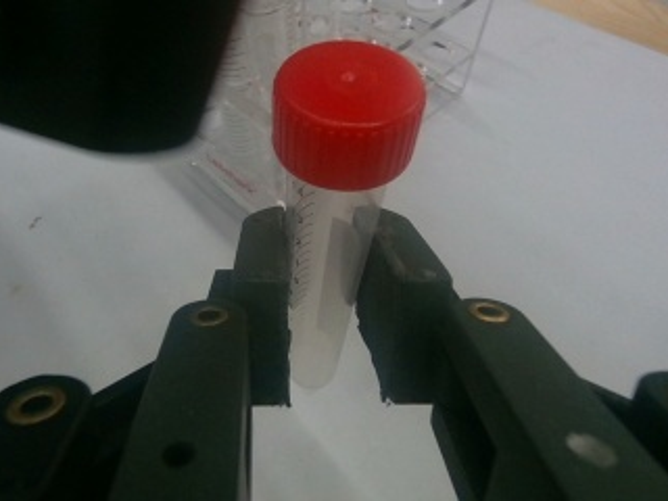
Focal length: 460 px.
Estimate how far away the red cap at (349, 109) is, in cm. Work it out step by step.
Real size ≈ 2.0 cm
Edge pixels: (349, 42), (349, 188)
Size in the image = 188 - 42 = 146 px
Distance = focal length × real size / size in the image = 460 × 2.0 / 146 = 6.3 cm
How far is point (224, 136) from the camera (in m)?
0.202
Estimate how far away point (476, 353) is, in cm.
6.4
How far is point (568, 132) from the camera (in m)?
0.260
